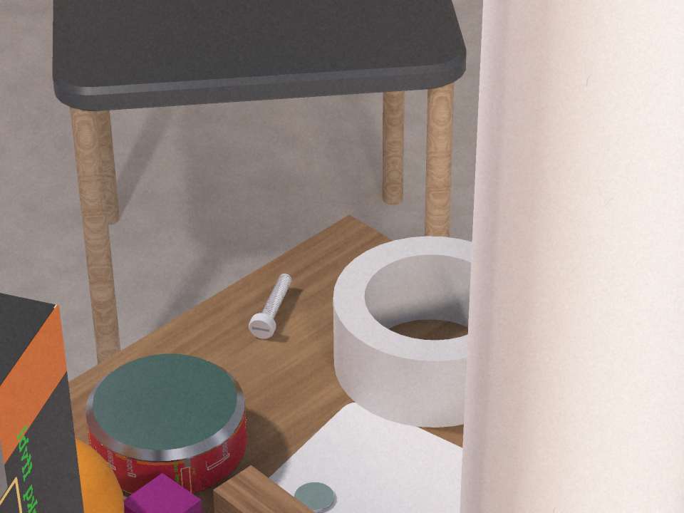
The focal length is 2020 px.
- Between the spot at pixel x=451, y=6 and the can at pixel x=168, y=422, what's the distance?
Options: 740 mm | 1233 mm
- 1233 mm
- What's the range from the camera to the coin at pixel x=315, y=496?
Options: 1065 mm | 121 mm | 516 mm | 250 mm
- 1065 mm
- how far away is the spot at pixel x=451, y=6 from the camera in this shot
Options: 2222 mm | 1021 mm | 469 mm | 4834 mm
- 2222 mm
- what depth is the can at pixel x=168, y=422 at
Options: 1063 mm | 3853 mm | 2024 mm
- 1063 mm
- how far the spot at pixel x=334, y=351 from the bolt at pixel x=265, y=319
Options: 48 mm | 27 mm
- 48 mm
